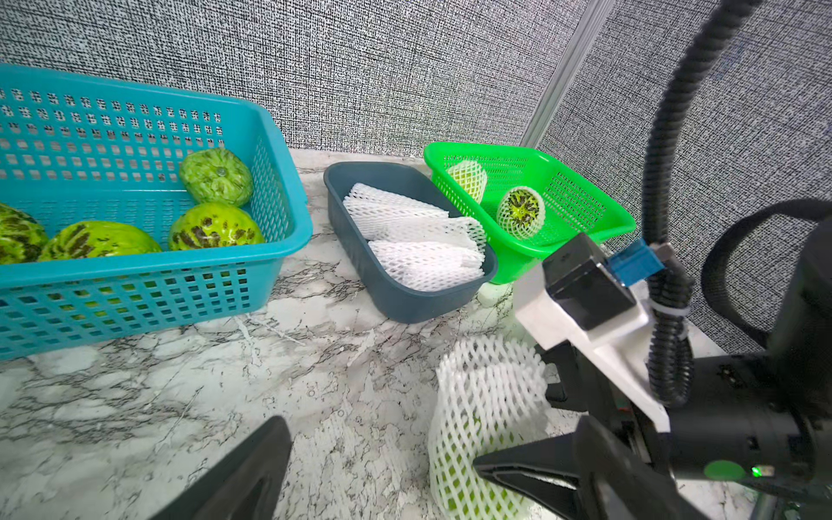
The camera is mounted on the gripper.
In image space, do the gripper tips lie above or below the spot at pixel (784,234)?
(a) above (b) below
b
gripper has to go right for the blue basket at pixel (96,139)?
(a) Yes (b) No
b
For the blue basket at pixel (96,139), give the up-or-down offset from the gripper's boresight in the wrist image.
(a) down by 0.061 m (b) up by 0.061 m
b
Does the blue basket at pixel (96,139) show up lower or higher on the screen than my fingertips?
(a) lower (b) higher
b
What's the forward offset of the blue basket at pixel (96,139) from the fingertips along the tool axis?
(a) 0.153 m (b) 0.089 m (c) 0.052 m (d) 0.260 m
d
